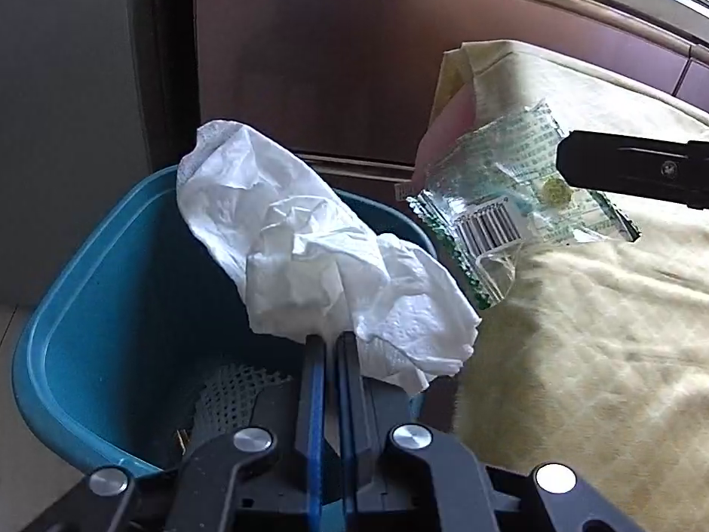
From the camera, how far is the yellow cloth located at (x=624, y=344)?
Maybe 16.0 centimetres.
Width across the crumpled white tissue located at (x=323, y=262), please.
4.0 centimetres
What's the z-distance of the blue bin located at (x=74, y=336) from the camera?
Somewhere near 22.1 centimetres.
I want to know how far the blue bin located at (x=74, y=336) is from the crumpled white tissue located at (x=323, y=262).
18.1 centimetres or so.
